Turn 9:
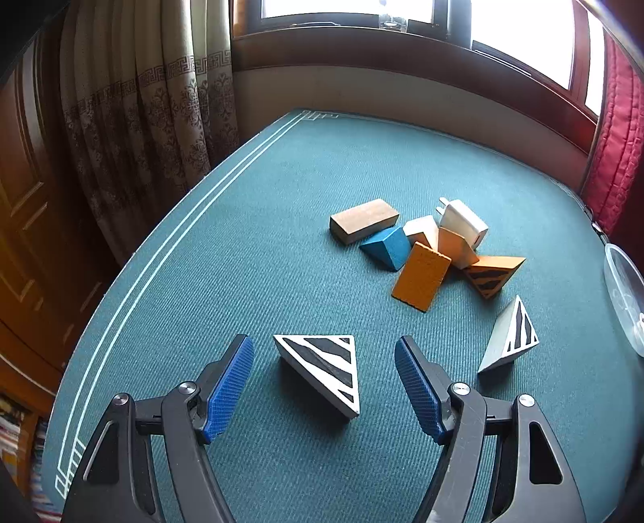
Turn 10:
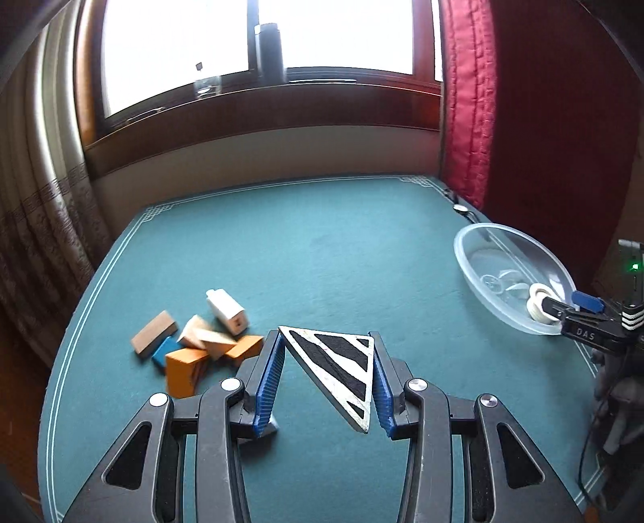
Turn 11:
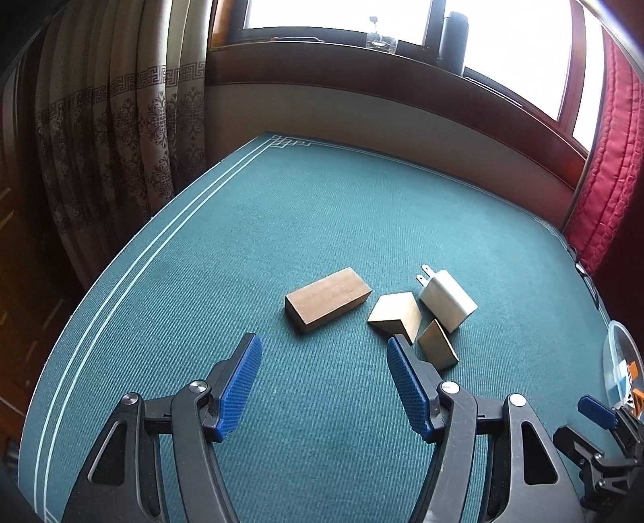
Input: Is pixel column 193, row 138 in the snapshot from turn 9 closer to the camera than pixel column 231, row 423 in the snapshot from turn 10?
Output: No.
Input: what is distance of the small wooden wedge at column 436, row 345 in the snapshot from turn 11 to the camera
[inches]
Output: 6.0 in.
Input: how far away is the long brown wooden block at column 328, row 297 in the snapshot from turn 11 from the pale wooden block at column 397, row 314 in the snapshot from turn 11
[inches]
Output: 1.9 in.
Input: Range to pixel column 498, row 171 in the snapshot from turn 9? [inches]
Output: 13.6 in.
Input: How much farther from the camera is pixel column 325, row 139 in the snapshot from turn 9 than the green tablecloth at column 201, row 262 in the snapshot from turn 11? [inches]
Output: 6.6 in.
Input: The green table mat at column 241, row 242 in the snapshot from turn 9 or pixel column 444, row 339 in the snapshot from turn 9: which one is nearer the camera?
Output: Pixel column 444, row 339 in the snapshot from turn 9.
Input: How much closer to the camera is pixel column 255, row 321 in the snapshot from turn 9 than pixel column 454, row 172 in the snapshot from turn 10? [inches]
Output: 13.8 in.
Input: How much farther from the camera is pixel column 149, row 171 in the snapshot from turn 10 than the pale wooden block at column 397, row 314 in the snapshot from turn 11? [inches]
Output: 13.5 in.
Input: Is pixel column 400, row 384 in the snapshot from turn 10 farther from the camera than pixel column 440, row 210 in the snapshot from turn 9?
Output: No.
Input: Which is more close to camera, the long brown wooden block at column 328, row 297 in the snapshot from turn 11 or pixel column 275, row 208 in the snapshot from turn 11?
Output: The long brown wooden block at column 328, row 297 in the snapshot from turn 11.
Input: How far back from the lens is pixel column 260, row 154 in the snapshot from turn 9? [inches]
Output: 12.7 in.
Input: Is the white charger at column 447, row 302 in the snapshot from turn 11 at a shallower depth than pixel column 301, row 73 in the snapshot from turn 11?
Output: Yes.
